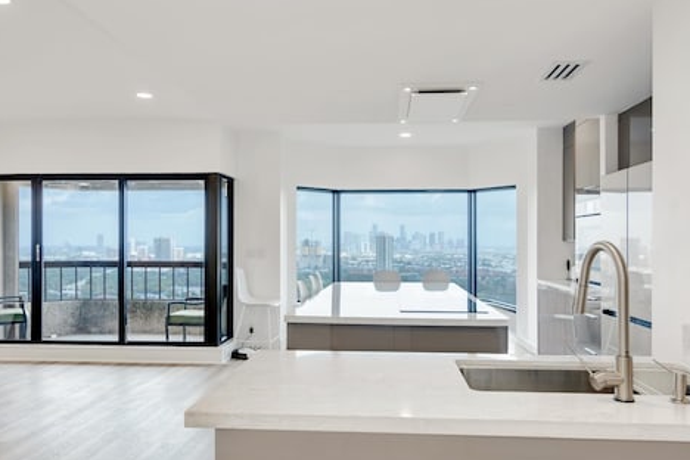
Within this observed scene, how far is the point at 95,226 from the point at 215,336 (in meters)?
1.81

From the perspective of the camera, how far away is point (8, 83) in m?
4.44

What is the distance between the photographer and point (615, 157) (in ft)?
14.4

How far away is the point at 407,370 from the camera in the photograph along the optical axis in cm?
165

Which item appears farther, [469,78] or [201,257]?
[201,257]

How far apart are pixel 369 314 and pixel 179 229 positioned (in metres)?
3.42

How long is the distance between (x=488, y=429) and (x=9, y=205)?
640cm

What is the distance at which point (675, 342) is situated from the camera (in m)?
2.07

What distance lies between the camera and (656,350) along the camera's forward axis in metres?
2.24

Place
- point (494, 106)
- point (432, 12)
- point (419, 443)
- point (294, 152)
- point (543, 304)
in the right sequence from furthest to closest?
point (294, 152) → point (543, 304) → point (494, 106) → point (432, 12) → point (419, 443)

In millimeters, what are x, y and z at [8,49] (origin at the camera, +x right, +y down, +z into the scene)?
(-2208, -1181, 3647)

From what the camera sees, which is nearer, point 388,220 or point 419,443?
point 419,443

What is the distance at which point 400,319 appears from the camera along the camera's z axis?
3128 mm

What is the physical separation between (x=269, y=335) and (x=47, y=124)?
3.31 meters

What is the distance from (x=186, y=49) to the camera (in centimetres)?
296

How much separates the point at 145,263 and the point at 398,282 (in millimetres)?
2805

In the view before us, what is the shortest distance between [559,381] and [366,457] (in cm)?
73

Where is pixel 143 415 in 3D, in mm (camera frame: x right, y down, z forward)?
(-1477, 1361, 3969)

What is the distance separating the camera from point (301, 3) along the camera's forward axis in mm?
2416

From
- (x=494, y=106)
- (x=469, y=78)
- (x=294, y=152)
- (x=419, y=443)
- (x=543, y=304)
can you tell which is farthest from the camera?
(x=294, y=152)

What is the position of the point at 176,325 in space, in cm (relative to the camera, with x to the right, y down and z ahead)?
(-183, 103, 590)

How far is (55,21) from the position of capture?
10.5ft

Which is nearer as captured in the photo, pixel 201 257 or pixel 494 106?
pixel 494 106
